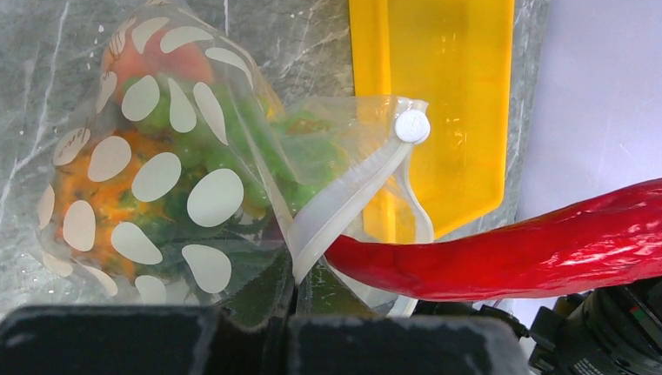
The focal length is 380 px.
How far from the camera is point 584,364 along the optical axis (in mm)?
247

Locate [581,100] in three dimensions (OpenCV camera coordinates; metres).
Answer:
(0.458, -0.159, 0.700)

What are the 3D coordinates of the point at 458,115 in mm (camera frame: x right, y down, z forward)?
(190, -108, 571)

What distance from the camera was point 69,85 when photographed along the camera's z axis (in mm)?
274

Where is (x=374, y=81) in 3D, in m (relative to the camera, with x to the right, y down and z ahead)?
(0.045, -0.111, 0.397)

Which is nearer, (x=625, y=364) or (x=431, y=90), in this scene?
(x=625, y=364)

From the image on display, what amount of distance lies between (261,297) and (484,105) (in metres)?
0.55

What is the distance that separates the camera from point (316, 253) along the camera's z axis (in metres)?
0.12

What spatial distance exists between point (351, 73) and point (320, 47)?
0.162 feet

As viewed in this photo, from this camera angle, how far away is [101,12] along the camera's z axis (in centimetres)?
27.8

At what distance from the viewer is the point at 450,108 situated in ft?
1.83

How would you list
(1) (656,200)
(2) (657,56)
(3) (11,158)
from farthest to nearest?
(2) (657,56) → (3) (11,158) → (1) (656,200)

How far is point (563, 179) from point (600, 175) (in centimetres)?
6.2

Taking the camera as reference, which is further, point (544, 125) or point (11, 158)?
point (544, 125)

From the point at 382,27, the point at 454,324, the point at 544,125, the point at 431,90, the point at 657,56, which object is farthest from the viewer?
the point at 544,125

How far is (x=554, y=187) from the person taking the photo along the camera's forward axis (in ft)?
2.46

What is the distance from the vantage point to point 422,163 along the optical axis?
54.2 centimetres

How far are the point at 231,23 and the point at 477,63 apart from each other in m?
0.36

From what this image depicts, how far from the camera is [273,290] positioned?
3.51 inches

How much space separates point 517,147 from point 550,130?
0.329 ft

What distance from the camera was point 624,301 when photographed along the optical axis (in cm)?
20.6

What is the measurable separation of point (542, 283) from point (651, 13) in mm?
731

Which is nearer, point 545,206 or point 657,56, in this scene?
point 657,56
